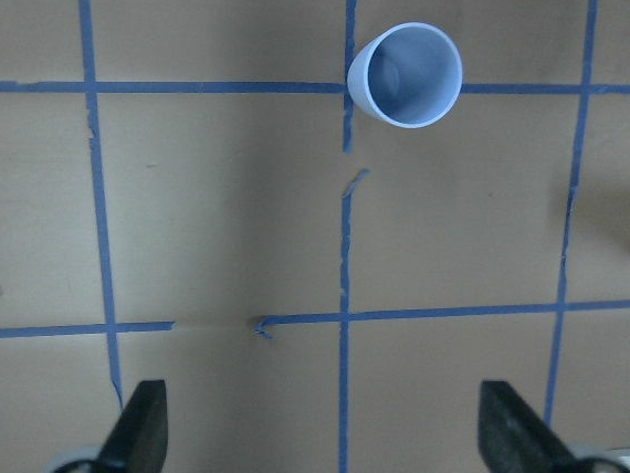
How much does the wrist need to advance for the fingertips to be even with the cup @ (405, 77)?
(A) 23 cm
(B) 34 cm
(B) 34 cm
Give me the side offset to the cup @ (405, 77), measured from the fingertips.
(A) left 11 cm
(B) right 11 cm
(B) right 11 cm
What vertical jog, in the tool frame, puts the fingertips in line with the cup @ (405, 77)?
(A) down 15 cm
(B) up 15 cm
(B) up 15 cm
